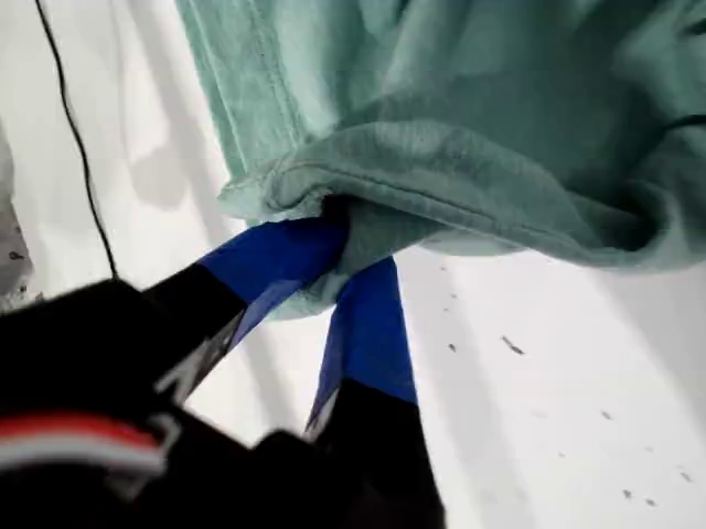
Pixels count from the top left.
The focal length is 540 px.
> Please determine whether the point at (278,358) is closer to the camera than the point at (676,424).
no
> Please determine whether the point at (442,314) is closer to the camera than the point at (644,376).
no
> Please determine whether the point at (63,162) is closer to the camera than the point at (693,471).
no
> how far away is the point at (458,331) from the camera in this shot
around 262 millimeters
